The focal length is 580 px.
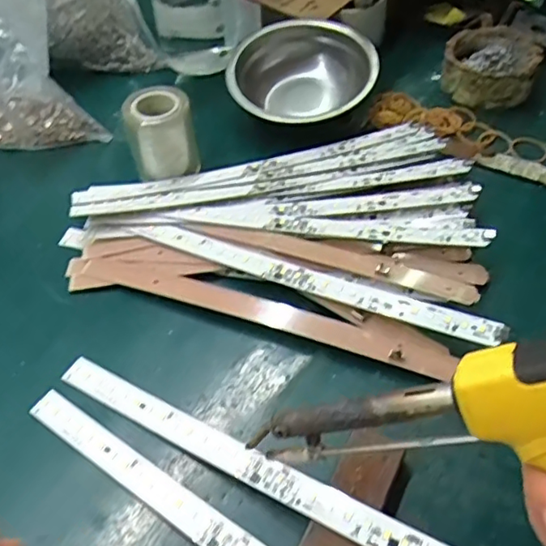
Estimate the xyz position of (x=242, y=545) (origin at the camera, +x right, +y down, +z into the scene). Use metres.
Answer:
(-0.015, 0.132, 0.279)

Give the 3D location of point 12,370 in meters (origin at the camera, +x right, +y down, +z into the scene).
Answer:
(-0.165, 0.062, 0.365)

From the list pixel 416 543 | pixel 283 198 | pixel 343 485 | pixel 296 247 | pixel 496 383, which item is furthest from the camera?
pixel 283 198

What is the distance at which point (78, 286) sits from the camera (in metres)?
0.406

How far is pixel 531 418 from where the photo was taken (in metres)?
0.196

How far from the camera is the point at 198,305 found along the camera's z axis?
1.254 feet

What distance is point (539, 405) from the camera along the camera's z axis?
192mm

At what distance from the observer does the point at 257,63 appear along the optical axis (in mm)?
523

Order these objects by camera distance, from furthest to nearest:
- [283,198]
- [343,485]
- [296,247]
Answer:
1. [283,198]
2. [296,247]
3. [343,485]

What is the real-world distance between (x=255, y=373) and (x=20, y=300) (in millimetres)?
176

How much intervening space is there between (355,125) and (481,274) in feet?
0.611

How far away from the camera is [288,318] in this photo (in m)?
0.367

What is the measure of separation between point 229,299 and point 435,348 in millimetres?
134

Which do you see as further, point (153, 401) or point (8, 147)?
point (8, 147)

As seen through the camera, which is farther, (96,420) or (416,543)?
(96,420)

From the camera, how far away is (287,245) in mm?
402

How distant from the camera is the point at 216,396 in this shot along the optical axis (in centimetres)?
34.8

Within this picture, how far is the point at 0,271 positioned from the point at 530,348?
366 mm

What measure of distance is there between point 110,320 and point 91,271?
4.6 centimetres

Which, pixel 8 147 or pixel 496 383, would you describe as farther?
pixel 8 147

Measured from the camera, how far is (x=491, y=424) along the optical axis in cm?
20.3

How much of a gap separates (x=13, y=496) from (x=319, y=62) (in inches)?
17.10

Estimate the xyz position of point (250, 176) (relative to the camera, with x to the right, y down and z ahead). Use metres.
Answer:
(-0.018, -0.078, 0.465)
